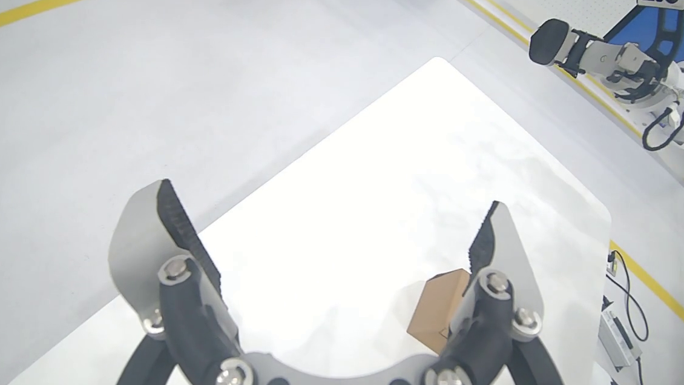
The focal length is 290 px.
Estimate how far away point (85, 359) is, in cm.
25.0
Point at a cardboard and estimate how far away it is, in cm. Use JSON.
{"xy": [440, 297], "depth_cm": 36.3}
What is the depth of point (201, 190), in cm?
101.0
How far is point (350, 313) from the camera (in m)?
0.365
